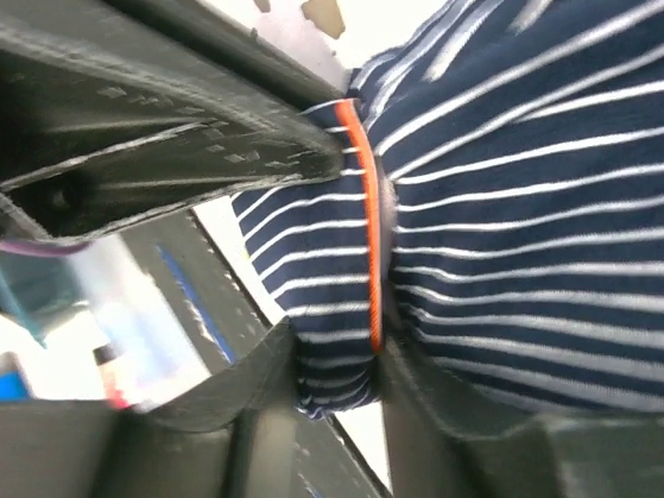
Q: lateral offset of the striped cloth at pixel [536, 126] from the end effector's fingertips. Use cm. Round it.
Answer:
Right by 4cm
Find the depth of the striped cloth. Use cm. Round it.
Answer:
Roughly 9cm
